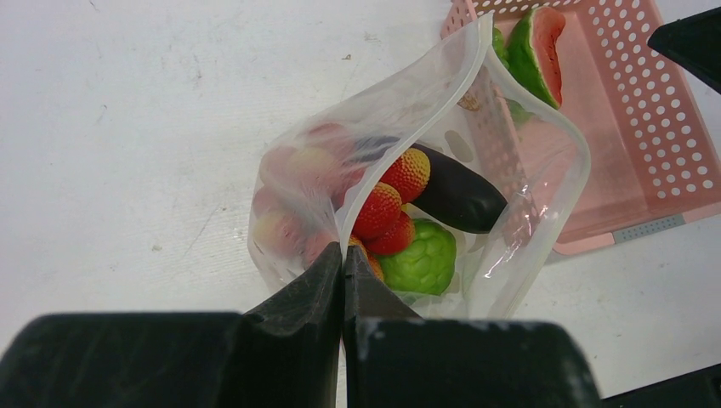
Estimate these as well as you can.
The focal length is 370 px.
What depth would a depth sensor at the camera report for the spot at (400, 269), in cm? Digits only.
26.4
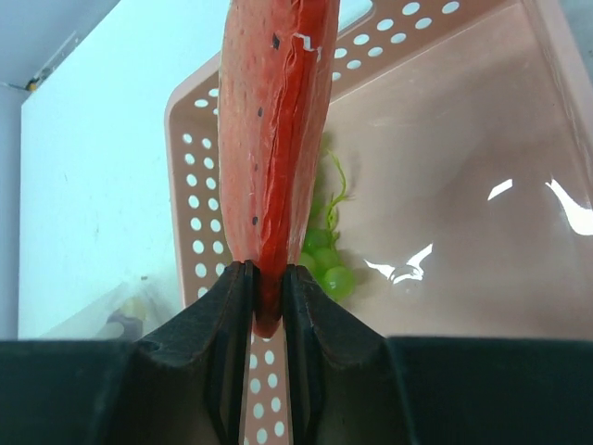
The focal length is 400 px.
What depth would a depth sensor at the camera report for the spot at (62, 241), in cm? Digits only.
55.2
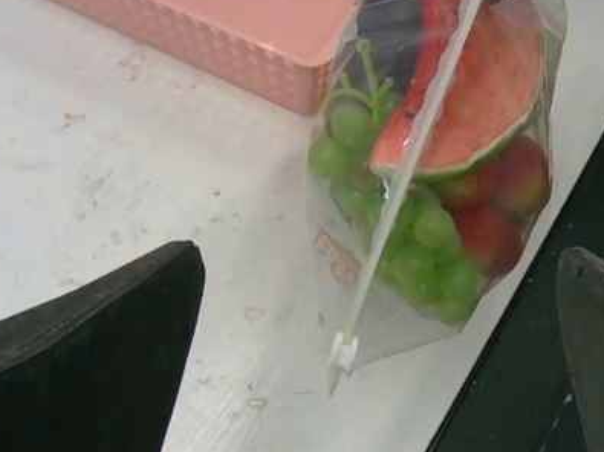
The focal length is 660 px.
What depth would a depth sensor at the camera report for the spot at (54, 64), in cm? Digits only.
54.7
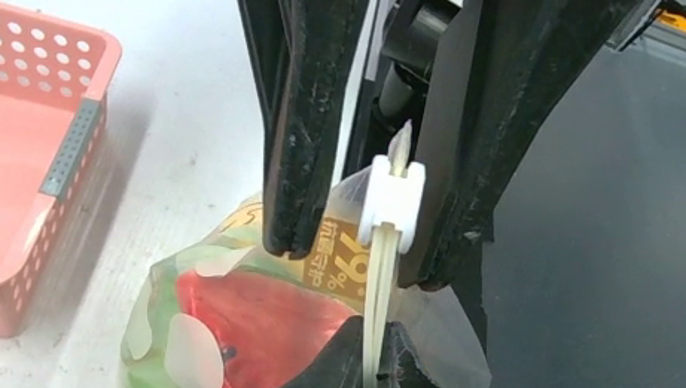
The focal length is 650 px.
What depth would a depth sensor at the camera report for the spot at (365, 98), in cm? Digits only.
60.0
